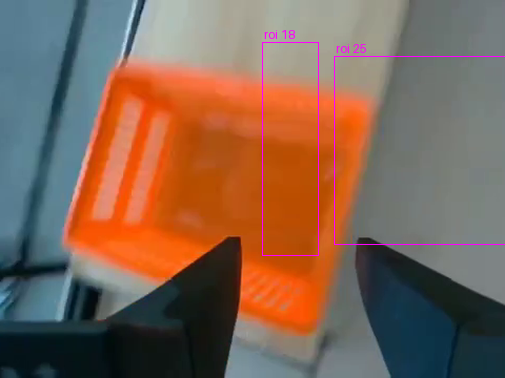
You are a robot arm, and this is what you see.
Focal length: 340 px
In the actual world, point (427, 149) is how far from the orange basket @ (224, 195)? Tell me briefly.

About 5.9 inches, straight-line.

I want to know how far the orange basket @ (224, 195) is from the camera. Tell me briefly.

Somewhere near 9.6 inches.

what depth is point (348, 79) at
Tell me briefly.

Looks like 8.7 inches.

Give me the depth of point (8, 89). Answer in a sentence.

The camera is 59.5 inches from point (8, 89).

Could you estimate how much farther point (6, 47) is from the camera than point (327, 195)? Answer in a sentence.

The gap is 52.2 inches.

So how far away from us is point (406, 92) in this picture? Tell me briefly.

Approximately 9.7 inches.

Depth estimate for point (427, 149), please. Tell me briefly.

Looks like 9.4 inches.

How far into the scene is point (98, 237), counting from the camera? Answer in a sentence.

It's roughly 8.4 inches from the lens.

